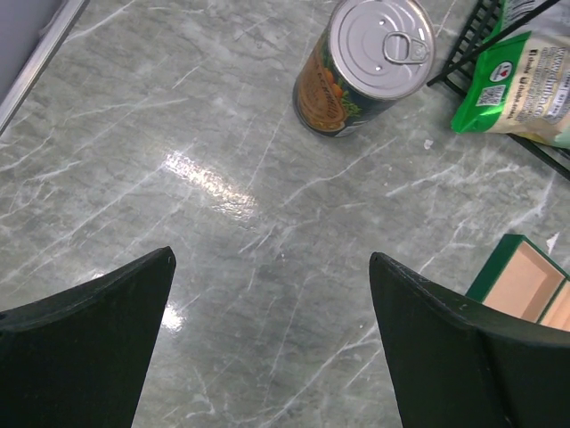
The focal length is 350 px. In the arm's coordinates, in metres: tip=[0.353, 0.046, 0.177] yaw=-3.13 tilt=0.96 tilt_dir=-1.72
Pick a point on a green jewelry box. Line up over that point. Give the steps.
Green jewelry box: at (519, 283)
Where the gripper would land: (238, 247)
Error right in the picture ≈ 0.288 m
Error up in the picture ≈ -0.035 m
Picture right, in the arm's axes = (cos(yaw), sin(yaw)) = (cos(-3.13), sin(-3.13)) = (-1.000, -0.012)
Picture up, in the arm's axes = (-sin(yaw), cos(yaw)) = (0.012, -1.000)
Move = error right × picture right + error up × picture up = 0.288 × (-1.000, -0.012) + (-0.035) × (0.012, -1.000) = (-0.288, 0.032) m
Target = tip + move = (0.353, 0.046) + (-0.288, 0.032) = (0.065, 0.078) m
Length of the move = √((-0.288)² + 0.032²) = 0.290 m
Lined up before the move (within 0.02 m)? 0.290 ≥ 0.02, so no
